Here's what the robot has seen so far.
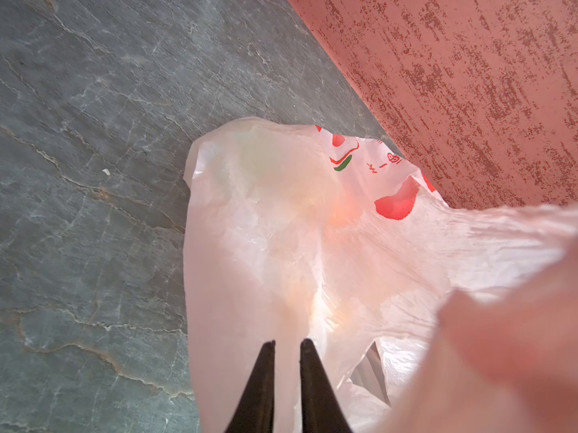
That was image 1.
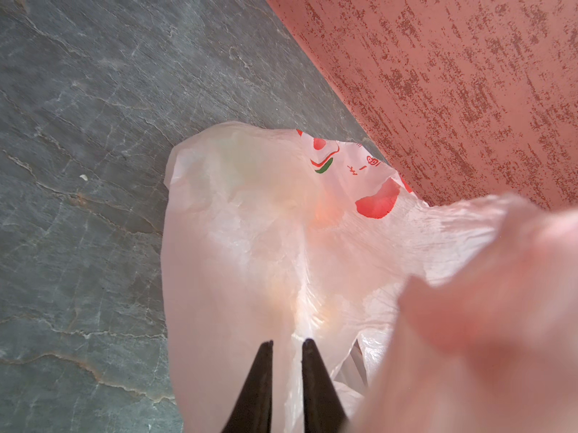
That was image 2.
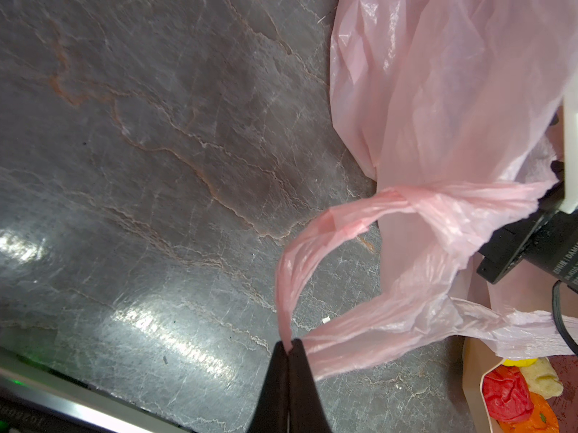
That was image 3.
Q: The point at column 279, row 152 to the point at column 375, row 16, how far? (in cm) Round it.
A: Looks like 13 cm.
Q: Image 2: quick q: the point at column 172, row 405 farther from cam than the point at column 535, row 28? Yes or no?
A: no
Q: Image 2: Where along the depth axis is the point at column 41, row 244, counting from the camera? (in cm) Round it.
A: The point at column 41, row 244 sits about 17 cm away.
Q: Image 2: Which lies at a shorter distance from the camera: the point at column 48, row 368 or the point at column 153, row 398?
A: The point at column 48, row 368.
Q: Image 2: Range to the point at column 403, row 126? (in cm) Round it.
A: Close to 58 cm.
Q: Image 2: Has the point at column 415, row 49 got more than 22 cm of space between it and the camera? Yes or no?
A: yes
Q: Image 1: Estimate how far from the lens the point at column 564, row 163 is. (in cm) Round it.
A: Around 50 cm.
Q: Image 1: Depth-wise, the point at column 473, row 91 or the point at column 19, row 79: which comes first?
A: The point at column 19, row 79, it seems.
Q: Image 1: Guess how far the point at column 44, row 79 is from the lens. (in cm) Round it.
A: Its depth is about 20 cm.
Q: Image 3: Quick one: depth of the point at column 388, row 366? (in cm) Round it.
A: It's roughly 27 cm from the lens.
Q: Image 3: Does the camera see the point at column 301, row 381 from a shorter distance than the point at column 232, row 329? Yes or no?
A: yes
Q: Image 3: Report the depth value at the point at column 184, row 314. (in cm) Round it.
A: About 15 cm from the camera.
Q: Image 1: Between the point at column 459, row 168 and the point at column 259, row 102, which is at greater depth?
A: Looks like the point at column 459, row 168.
